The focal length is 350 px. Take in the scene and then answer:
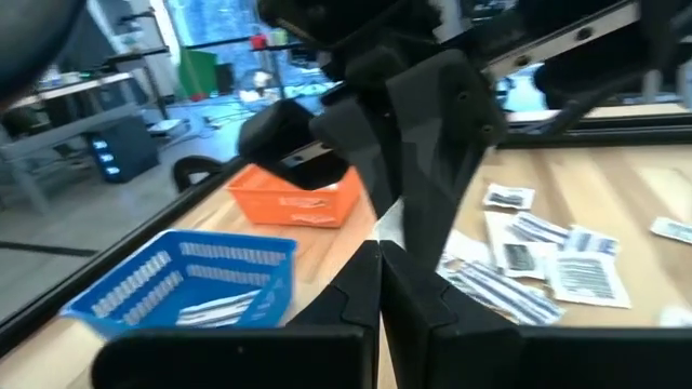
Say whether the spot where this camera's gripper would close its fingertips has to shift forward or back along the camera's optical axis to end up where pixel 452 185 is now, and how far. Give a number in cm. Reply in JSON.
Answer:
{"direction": "forward", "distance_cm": 2.2}

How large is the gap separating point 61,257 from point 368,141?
8.618ft

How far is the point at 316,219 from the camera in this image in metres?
0.42

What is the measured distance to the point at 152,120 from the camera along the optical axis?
3.89 metres

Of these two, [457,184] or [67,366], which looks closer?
[457,184]

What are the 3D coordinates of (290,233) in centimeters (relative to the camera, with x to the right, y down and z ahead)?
(-7.0, 4.3, 42.1)

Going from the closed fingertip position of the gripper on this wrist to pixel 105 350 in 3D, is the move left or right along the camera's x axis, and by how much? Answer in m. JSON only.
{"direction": "left", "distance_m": 0.035}

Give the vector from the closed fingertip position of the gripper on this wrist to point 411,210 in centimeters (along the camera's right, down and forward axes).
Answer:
(1.3, -1.5, 1.7)

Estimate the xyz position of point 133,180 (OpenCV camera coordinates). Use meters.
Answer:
(-1.900, -0.150, 3.079)

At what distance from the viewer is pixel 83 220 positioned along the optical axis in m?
2.49

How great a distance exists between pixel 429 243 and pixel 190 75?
15.756 ft

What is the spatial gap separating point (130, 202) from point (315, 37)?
3010mm

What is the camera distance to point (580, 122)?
1.754 feet

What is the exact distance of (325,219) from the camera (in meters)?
0.41

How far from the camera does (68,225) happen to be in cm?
245.2

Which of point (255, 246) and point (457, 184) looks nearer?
point (457, 184)

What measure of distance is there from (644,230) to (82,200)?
3.51 metres

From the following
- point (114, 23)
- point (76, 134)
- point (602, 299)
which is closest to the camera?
point (602, 299)

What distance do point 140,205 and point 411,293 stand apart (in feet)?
9.63

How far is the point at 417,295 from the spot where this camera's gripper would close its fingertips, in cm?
3.9

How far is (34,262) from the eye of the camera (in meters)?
2.09

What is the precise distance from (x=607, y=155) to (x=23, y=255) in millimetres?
2968

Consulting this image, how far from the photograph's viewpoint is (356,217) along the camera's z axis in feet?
1.42

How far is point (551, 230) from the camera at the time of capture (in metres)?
0.34

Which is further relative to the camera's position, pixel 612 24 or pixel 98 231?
pixel 98 231

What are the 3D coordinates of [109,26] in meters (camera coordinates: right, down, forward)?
(-2.299, -1.654, 3.341)

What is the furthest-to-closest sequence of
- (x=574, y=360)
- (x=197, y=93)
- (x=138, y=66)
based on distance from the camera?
1. (x=197, y=93)
2. (x=138, y=66)
3. (x=574, y=360)
